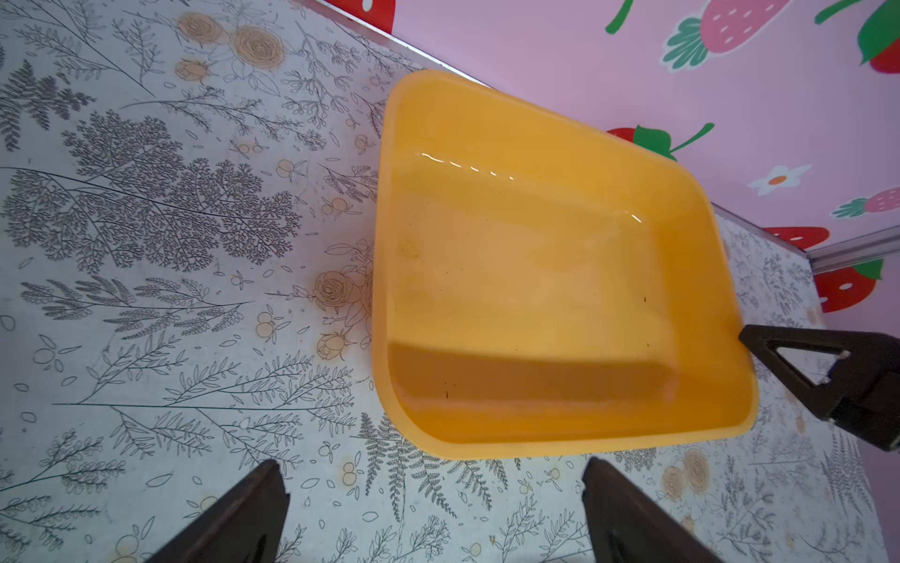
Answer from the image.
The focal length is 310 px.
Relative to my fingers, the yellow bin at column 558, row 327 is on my right.
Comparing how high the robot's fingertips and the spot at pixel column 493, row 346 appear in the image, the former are lower.
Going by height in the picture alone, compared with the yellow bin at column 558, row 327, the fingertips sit lower.
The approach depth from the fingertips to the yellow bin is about 189 mm.
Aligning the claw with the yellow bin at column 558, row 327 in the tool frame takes 112 mm right and 77 mm down.
